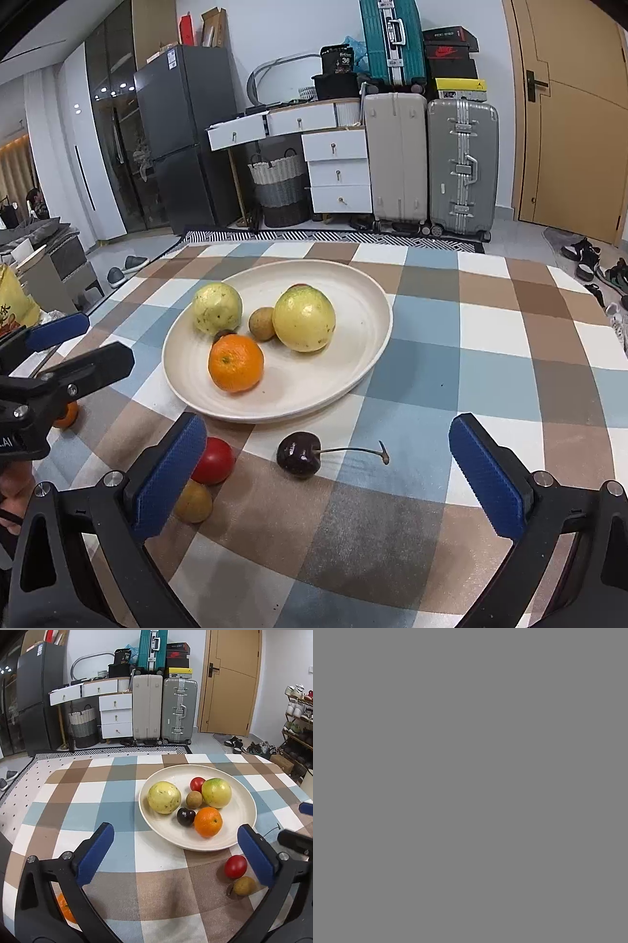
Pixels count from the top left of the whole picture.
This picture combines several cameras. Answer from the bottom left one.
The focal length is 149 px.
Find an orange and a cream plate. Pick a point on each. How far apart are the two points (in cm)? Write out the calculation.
Orange: at (208, 822), depth ≈ 22.3 cm
Cream plate: at (241, 796), depth ≈ 31.3 cm
Offset across the image ≈ 10.4 cm
Depth offset = 31.3 - 22.3 = 9.0 cm
Distance = √(offset across the image² + depth offset²) = √(10.4² + 9.0²) = 13.8 cm
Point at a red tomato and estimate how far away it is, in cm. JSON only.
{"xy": [197, 784], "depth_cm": 31.4}
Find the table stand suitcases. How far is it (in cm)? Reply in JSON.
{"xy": [164, 709], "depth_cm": 164.3}
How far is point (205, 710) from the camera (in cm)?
227.9
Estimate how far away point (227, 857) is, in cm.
21.1
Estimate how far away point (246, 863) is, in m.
0.17
